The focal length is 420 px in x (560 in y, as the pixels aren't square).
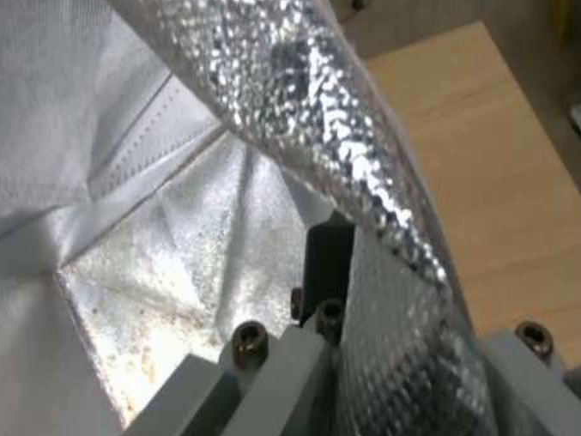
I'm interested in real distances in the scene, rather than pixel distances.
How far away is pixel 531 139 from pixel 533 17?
1.573 meters

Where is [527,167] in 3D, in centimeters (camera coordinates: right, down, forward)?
(28.4, -4.5, 47.2)

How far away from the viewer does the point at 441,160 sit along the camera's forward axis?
0.522 m

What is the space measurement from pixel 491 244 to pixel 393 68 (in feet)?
0.975

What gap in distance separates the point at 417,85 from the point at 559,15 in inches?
54.95

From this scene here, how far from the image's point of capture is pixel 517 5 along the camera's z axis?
1802mm

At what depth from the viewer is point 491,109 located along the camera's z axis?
1.767 ft

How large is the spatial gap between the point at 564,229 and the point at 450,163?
144mm

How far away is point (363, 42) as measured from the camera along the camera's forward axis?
77.78 inches

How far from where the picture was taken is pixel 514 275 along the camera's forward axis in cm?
41.2

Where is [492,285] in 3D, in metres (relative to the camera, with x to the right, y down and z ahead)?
(0.209, 0.053, 0.415)

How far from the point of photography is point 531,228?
1.416 feet

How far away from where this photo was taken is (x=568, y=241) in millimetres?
410

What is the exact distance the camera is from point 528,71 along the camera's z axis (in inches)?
61.42

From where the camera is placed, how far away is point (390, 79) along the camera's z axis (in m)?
0.638

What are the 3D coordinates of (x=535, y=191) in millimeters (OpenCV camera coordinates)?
(281, -22, 453)

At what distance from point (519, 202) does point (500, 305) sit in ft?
0.350
